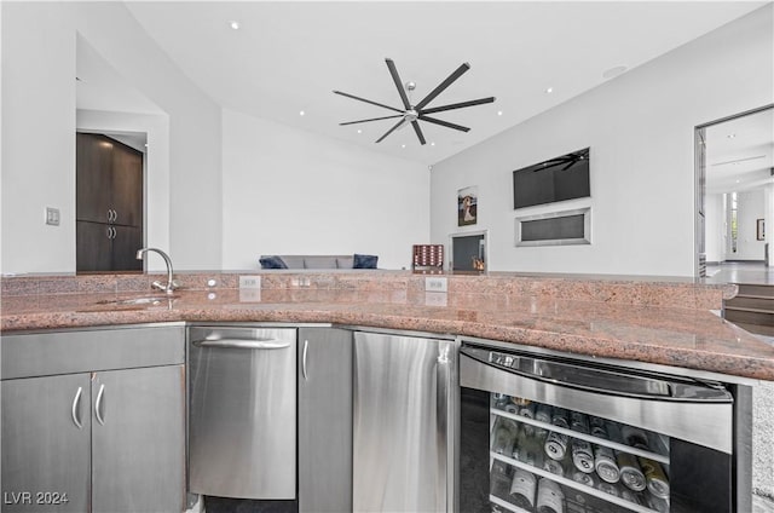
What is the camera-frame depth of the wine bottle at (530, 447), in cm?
90.1
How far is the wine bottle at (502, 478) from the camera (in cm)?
90.6
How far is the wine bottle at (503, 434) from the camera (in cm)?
92.2
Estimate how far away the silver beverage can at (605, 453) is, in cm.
80.1
